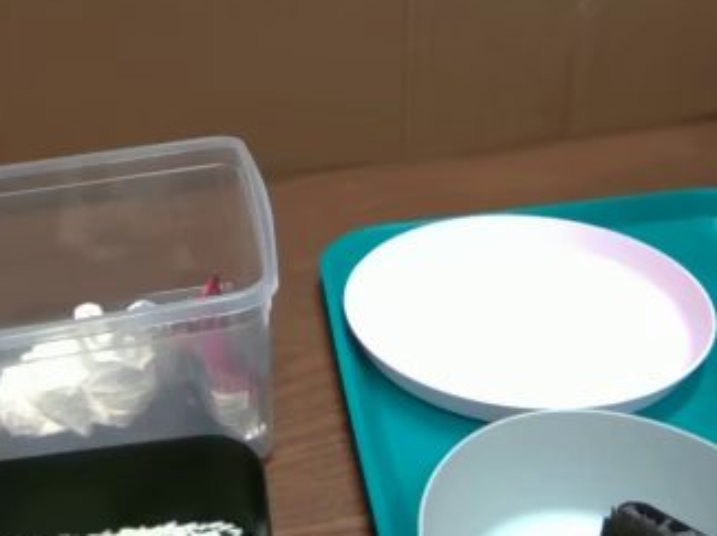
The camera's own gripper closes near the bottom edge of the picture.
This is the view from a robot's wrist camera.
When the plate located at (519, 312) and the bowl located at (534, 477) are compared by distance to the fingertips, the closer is the bowl.
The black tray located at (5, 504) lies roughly twenty-three centimetres from the fingertips.
